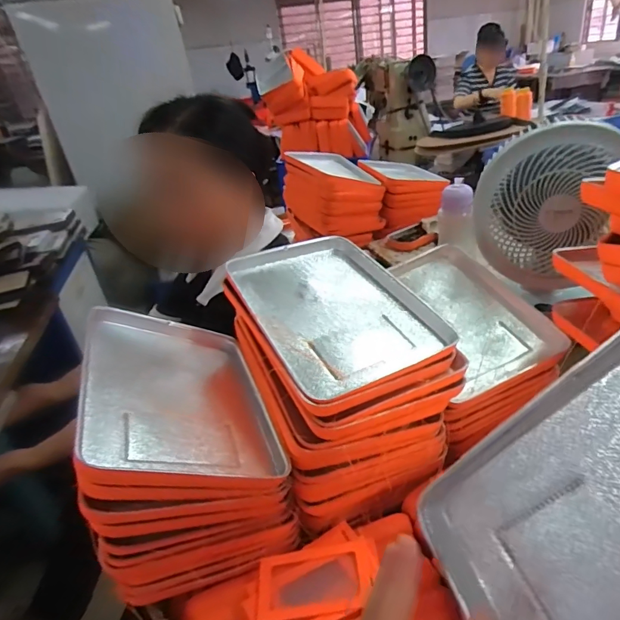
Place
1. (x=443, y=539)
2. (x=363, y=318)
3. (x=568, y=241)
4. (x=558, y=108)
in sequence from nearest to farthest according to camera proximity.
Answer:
(x=443, y=539)
(x=363, y=318)
(x=568, y=241)
(x=558, y=108)

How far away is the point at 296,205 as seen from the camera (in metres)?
1.209

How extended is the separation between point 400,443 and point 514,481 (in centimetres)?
20.3

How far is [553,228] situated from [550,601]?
496mm

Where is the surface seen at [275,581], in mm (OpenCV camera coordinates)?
(-31, 255, 413)

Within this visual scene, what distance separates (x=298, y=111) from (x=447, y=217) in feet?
4.606

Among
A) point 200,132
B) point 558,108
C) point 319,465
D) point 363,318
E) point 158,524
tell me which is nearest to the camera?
point 158,524

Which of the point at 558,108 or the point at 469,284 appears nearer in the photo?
the point at 469,284

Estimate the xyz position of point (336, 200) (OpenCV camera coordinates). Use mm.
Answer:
(67, -261, 1058)

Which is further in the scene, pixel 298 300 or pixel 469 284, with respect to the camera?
pixel 469 284

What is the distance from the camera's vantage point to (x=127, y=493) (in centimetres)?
35.1

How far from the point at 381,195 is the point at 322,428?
2.702 feet

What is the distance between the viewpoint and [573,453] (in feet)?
0.709

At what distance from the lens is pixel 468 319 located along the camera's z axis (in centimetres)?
59.7

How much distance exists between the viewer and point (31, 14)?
201.9cm

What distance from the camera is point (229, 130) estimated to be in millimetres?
732

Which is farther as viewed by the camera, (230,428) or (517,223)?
(517,223)

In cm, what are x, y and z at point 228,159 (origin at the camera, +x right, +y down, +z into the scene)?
(-12.9, -24.5, 73.5)

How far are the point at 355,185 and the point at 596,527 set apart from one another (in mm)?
933

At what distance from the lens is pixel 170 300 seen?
871 mm

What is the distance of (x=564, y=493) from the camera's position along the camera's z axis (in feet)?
0.717

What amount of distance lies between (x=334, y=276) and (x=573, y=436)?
1.299 feet

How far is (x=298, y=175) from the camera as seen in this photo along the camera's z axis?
114.1cm
